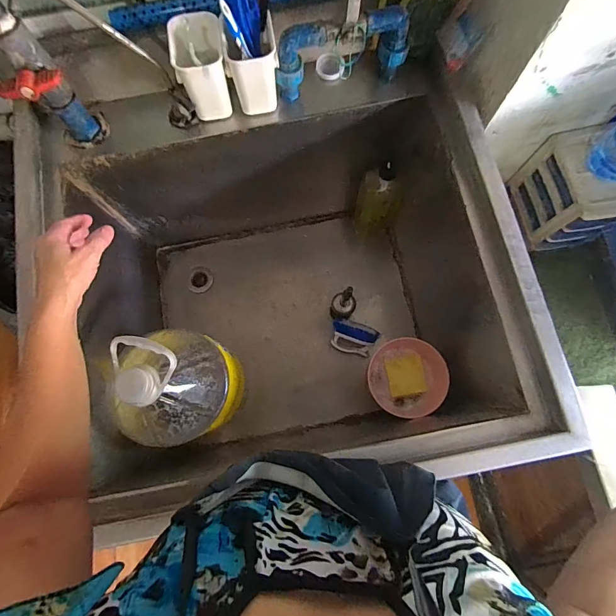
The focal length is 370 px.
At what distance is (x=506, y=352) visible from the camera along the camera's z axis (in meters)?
0.532

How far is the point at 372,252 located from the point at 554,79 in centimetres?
50.3

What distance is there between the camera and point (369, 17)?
0.513m

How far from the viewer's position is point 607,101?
24.00 inches

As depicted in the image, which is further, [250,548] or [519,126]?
[519,126]

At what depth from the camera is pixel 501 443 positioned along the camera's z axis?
0.494 m

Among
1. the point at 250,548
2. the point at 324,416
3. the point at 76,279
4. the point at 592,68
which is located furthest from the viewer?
the point at 324,416

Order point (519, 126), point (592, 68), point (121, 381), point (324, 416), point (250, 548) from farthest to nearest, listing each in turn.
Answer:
point (324, 416) > point (519, 126) > point (592, 68) > point (121, 381) > point (250, 548)

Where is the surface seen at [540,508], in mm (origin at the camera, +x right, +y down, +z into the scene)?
(798, 687, 1306)

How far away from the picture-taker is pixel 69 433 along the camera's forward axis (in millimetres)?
373

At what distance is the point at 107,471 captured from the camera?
22.51 inches

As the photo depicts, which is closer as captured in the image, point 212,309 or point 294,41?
point 294,41

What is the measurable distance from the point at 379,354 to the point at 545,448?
1.175ft

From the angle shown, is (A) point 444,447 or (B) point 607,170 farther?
(B) point 607,170

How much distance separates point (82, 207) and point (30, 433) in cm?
46.3

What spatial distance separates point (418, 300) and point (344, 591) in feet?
2.523

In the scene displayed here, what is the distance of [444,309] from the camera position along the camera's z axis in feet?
2.853

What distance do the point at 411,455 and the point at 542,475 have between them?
3.747ft

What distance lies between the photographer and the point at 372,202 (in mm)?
898

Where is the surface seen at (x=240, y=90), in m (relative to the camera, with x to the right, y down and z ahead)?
(-0.102, -0.327, 0.555)

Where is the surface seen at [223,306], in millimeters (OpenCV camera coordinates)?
(-218, -3, 948)

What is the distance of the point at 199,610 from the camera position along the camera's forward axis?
0.213 m

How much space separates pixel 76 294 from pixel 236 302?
1.789ft
